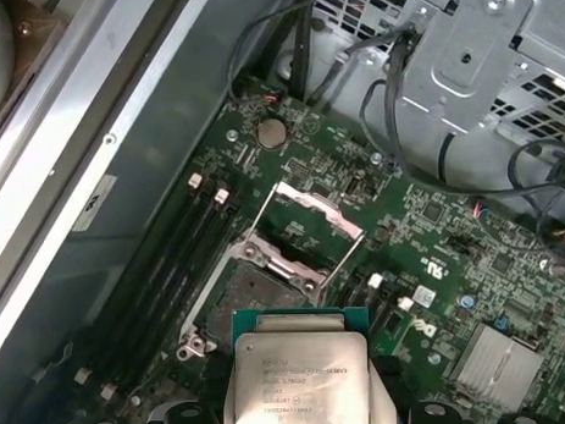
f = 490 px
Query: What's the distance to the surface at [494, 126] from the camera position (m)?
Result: about 0.349 metres
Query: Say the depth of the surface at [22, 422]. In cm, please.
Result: about 30.1 centimetres
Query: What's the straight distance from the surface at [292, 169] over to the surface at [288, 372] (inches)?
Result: about 7.7 inches
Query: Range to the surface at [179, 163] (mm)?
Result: about 325 millimetres
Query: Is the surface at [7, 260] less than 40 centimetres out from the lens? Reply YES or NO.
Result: YES
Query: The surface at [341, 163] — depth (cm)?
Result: about 33.6 centimetres
